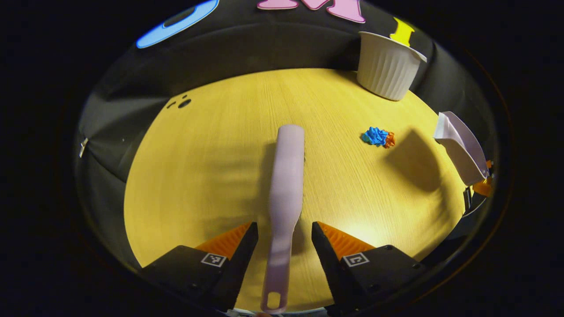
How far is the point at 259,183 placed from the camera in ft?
0.59

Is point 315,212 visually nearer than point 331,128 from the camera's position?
Yes

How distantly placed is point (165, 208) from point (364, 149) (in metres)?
0.35

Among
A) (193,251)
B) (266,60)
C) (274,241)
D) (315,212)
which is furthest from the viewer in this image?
(266,60)

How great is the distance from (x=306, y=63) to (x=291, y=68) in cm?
5.9

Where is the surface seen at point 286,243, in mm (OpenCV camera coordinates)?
(4, 82, 106)

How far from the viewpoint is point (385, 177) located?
17.0 cm

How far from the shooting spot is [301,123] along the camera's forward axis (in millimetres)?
237

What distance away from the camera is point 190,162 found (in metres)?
0.21

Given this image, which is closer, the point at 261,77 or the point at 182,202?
the point at 182,202

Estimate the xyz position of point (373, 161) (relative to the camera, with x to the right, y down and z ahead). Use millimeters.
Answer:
(144, 0, 186)

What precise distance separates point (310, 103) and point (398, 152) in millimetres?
207

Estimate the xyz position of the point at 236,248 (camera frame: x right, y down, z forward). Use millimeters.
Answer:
(-33, 73, 82)

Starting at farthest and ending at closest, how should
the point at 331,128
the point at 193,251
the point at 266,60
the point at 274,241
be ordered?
1. the point at 266,60
2. the point at 331,128
3. the point at 274,241
4. the point at 193,251

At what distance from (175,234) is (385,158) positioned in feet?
1.18

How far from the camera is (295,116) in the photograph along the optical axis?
246 mm

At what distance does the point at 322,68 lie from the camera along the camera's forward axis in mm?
392

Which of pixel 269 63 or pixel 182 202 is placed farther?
pixel 269 63

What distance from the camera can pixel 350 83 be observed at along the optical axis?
32.1 centimetres

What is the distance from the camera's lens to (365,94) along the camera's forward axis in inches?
11.52

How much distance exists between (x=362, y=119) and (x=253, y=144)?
218 mm

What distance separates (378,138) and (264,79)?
0.34 meters

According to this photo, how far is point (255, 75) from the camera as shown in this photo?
366 mm
